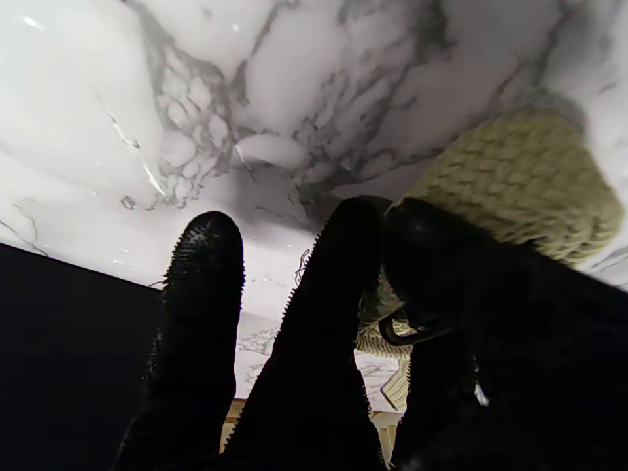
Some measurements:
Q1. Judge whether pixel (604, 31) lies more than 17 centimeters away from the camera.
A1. no

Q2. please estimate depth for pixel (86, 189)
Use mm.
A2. approx. 123 millimeters

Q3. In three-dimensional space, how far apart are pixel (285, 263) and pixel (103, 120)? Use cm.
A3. approx. 9.3 centimeters

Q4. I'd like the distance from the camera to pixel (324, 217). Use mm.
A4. approx. 135 millimeters

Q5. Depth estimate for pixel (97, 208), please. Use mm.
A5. approx. 133 millimeters

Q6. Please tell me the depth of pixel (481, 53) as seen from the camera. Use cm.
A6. approx. 8.0 centimeters

